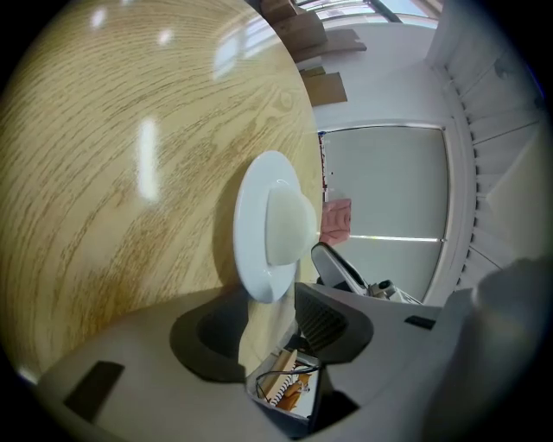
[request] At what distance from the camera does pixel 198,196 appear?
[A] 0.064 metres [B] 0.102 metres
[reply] A
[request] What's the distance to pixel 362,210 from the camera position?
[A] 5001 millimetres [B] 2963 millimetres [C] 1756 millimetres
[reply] C
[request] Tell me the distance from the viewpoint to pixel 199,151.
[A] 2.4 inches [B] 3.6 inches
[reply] A
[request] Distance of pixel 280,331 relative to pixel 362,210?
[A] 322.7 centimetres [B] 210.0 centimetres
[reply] B
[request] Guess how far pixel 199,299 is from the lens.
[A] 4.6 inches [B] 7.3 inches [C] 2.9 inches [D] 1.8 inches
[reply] C
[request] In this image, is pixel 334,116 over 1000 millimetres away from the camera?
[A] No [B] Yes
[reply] B
